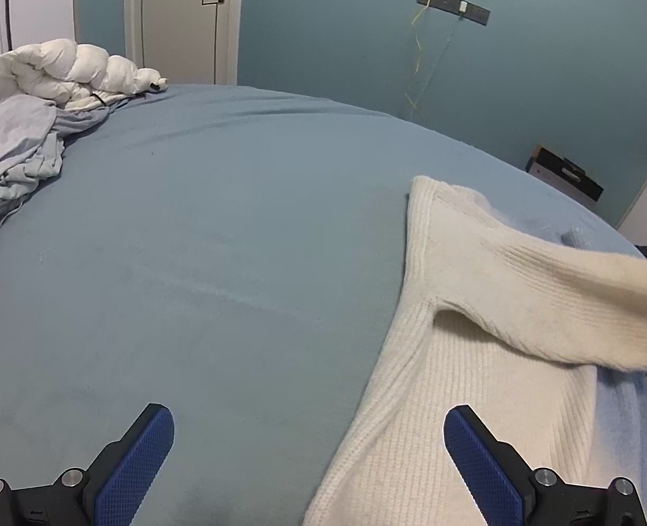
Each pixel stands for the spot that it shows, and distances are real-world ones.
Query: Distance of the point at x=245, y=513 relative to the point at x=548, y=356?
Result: 32.8 cm
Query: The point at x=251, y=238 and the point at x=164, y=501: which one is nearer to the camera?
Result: the point at x=164, y=501
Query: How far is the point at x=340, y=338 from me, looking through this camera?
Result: 28.0 cm
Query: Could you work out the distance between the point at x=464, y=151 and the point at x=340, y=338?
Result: 59.6 cm
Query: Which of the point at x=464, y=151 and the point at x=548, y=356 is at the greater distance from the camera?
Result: the point at x=464, y=151
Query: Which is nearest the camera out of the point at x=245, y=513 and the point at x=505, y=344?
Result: the point at x=245, y=513
